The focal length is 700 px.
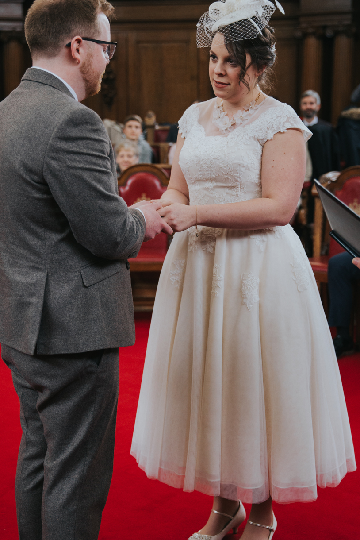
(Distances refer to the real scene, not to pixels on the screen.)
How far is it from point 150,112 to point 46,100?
8762 mm

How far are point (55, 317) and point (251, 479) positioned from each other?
881 millimetres

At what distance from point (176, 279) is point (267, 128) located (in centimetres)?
55

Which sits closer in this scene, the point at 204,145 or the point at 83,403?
the point at 83,403

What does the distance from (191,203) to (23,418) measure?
2.87 ft

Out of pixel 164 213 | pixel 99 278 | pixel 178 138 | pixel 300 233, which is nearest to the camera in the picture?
pixel 99 278

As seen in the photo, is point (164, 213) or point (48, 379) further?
point (164, 213)

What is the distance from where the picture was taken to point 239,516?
2495mm

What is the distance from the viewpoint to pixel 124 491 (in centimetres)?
276

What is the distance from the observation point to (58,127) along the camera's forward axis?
1.55 m

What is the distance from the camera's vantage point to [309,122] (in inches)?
296

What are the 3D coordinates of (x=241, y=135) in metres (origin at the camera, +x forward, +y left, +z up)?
(2.14, -0.19, 0.41)

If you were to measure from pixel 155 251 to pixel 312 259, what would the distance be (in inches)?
48.2

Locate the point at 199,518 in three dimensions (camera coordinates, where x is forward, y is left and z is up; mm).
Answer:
(2592, -73, -919)

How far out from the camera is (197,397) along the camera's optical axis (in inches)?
86.0

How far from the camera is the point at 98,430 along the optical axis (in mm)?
1772

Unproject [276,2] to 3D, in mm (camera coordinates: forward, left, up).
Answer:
(2177, -299, 825)

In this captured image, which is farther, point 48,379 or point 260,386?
point 260,386

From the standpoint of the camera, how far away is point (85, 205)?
5.16ft

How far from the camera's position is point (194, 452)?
2.18 meters

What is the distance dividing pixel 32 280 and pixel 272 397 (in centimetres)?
88

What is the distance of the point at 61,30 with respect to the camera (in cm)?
164

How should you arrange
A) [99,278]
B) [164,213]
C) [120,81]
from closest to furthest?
[99,278]
[164,213]
[120,81]
